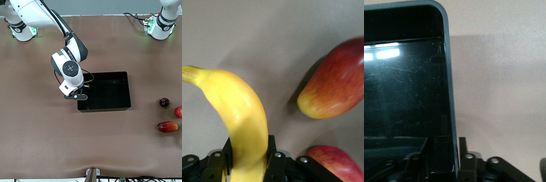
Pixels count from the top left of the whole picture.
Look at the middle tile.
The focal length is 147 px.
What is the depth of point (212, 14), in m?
0.22
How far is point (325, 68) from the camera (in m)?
0.17
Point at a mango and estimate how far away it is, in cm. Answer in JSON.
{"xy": [343, 91], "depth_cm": 16.0}
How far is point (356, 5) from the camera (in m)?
0.20
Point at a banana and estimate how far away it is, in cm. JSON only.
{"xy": [237, 109], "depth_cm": 12.2}
